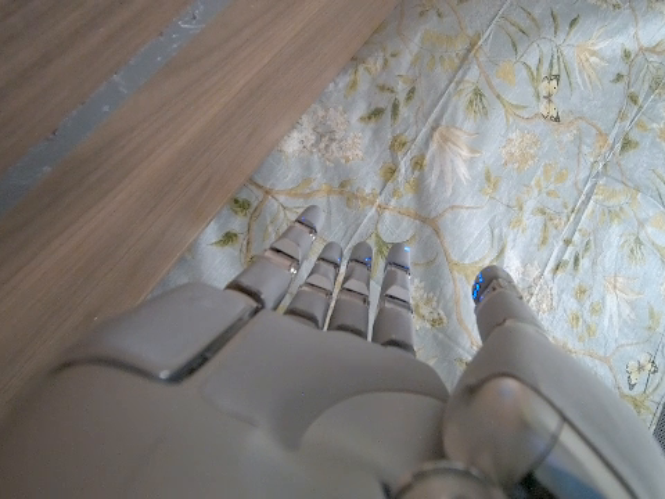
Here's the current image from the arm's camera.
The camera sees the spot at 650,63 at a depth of 577 mm.
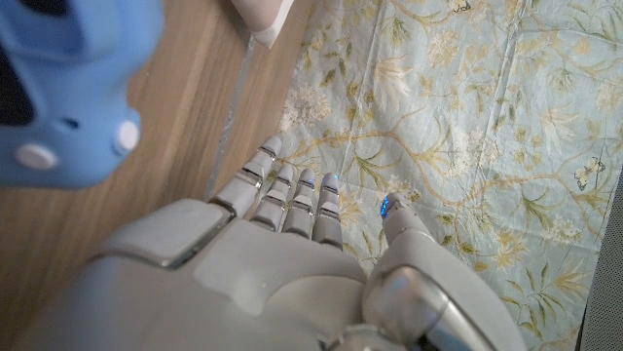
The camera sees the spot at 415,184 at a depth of 521 mm.
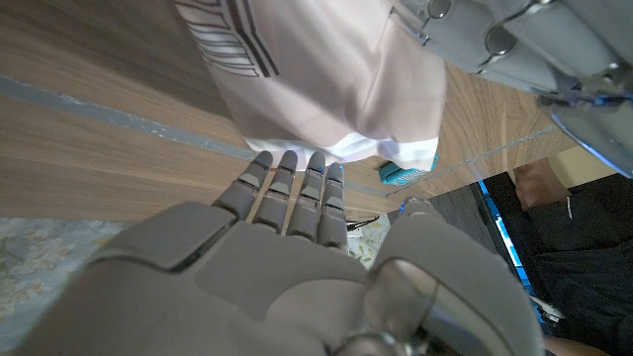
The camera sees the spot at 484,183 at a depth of 1618 mm.
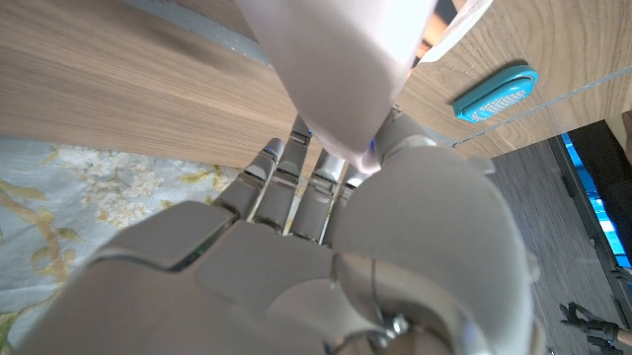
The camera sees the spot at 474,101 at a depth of 298 mm.
